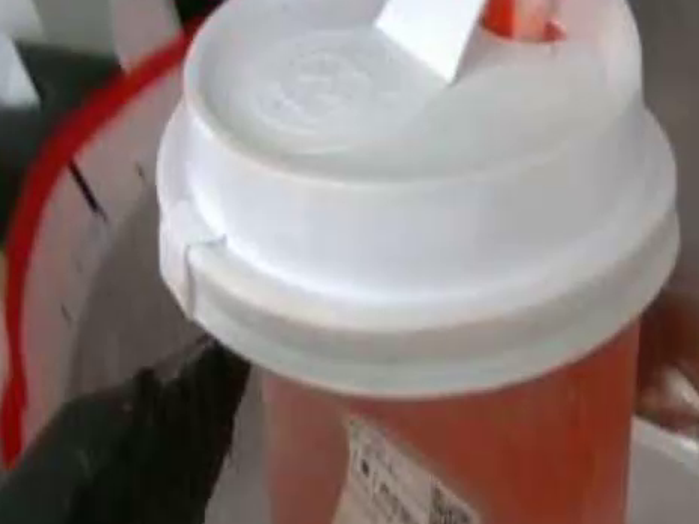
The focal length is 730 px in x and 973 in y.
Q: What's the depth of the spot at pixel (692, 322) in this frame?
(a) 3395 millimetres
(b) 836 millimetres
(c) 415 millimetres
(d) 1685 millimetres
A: (c) 415 millimetres
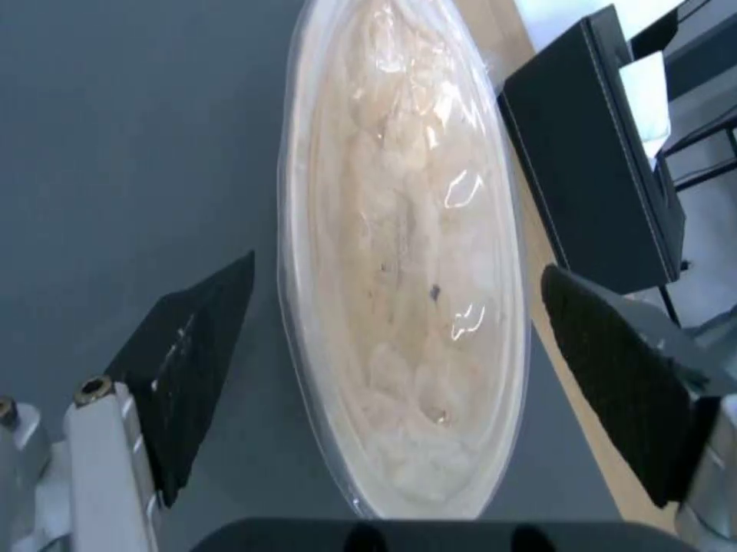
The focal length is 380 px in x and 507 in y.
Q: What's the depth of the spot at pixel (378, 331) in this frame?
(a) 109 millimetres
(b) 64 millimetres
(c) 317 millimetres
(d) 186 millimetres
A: (d) 186 millimetres
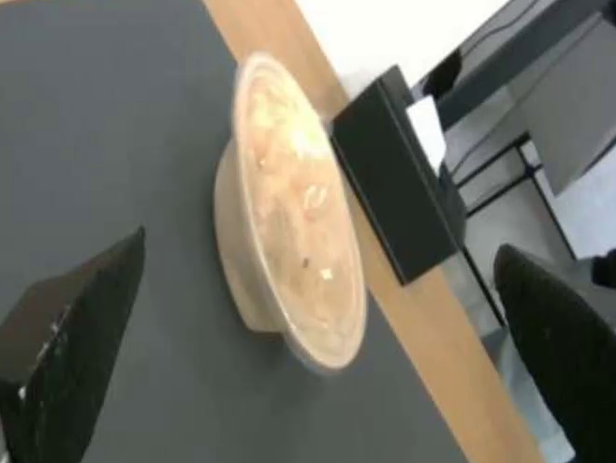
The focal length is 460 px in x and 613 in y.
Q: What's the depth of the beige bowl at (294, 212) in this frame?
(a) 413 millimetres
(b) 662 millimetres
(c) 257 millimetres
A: (a) 413 millimetres
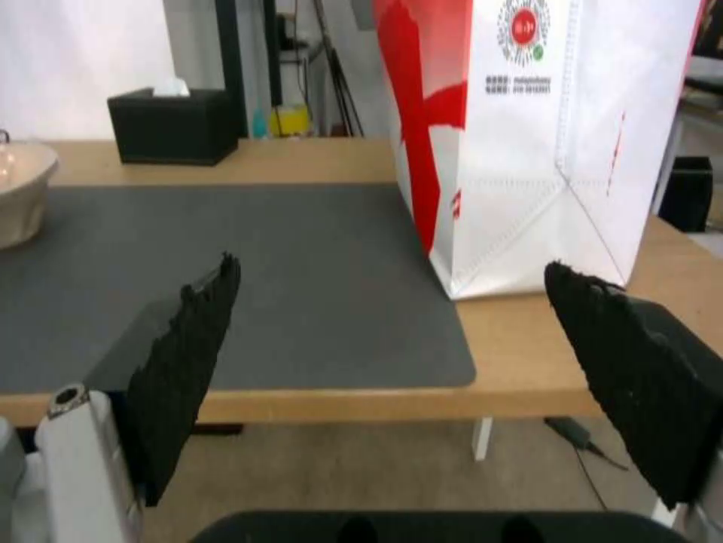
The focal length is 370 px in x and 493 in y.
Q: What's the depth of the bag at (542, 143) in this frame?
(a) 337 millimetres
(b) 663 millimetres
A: (a) 337 millimetres
